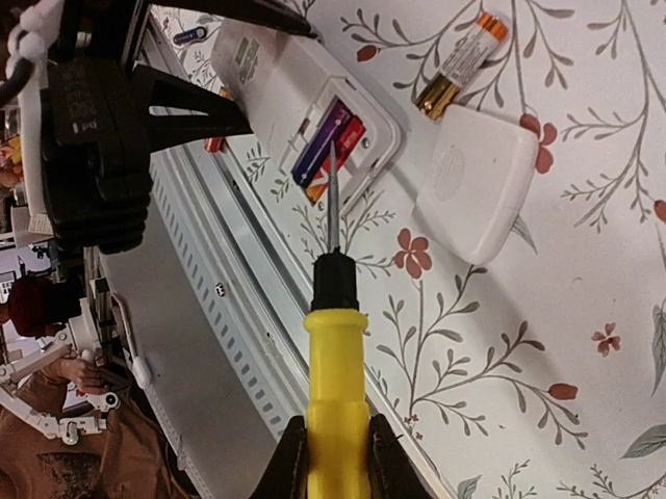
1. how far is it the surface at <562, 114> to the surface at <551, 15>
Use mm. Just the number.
35
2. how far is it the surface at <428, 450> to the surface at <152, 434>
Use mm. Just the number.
912
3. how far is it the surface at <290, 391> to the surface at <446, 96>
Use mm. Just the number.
184
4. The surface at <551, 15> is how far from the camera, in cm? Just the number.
8.3
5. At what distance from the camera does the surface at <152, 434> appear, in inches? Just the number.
30.4
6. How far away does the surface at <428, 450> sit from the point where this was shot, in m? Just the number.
0.148
